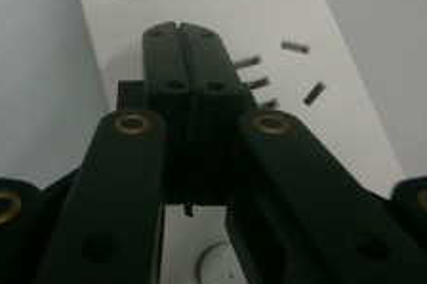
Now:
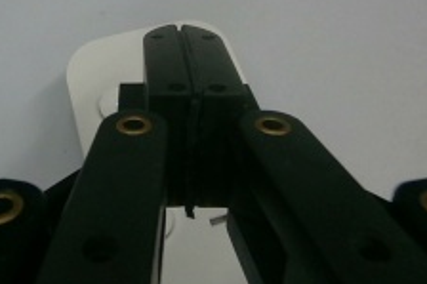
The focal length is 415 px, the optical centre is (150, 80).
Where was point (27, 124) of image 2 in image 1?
out of view
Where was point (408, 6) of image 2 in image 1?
out of view
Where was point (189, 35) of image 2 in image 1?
on the gripper
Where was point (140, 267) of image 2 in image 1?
on the gripper
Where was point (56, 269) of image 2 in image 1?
on the gripper
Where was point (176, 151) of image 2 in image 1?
on the gripper
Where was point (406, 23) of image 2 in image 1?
out of view
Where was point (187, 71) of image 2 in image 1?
on the gripper
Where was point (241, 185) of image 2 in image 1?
on the gripper
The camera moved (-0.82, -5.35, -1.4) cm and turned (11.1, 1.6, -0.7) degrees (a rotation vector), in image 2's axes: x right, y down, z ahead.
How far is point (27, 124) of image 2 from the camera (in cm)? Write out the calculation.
In image 1: out of view, so can't triangulate
Estimated depth ≈ 18.3 cm
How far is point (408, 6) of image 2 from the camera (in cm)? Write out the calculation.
In image 1: out of view, so can't triangulate
Estimated depth ≈ 22.4 cm
